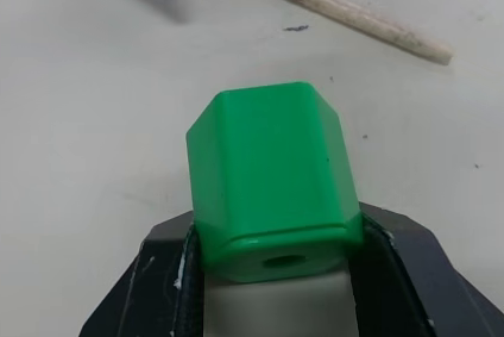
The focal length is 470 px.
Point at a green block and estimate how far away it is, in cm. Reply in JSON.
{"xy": [275, 205], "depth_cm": 7.7}
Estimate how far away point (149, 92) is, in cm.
11.9
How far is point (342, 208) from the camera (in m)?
0.077
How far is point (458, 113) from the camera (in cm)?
10.9
